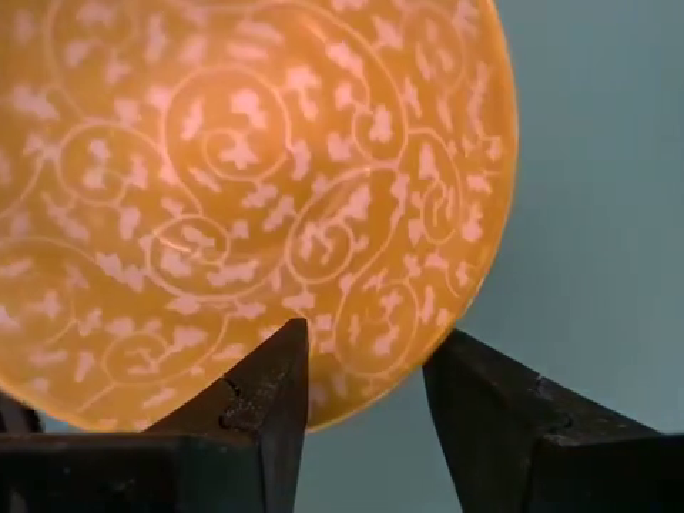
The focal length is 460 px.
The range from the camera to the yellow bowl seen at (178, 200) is 12.8 cm.
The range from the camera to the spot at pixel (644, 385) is 14.9 cm.
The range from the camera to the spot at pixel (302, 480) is 15.1 cm.
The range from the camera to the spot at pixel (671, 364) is 14.8 cm.
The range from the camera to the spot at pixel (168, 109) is 12.3 cm.
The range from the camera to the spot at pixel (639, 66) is 13.1 cm.
